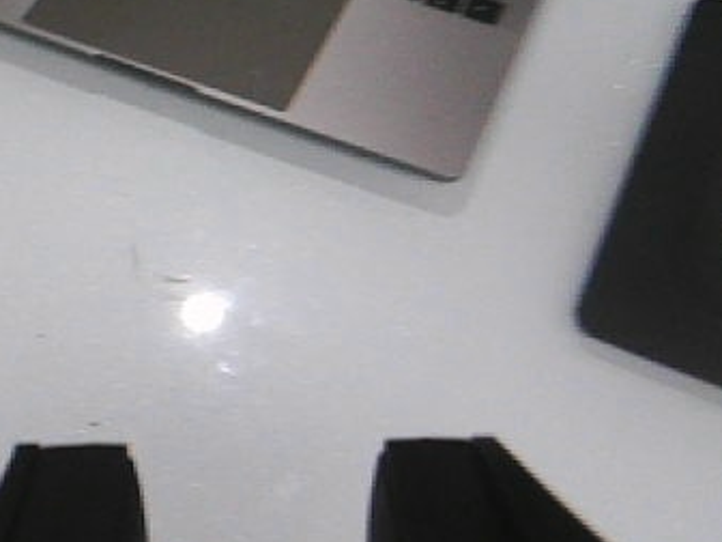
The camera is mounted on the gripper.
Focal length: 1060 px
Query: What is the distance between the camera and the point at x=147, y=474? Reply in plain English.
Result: The camera is 38.4 cm from the point at x=147, y=474.
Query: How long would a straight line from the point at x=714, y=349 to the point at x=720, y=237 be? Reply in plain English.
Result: Just about 5.5 cm.
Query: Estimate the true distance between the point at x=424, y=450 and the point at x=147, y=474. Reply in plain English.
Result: The distance is about 29.0 cm.
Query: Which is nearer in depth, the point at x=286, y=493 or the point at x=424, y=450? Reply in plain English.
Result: The point at x=424, y=450, I think.
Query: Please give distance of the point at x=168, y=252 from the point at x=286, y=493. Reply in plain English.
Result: 11.4 cm
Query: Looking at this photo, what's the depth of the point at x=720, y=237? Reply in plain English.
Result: The point at x=720, y=237 sits about 46.8 cm away.
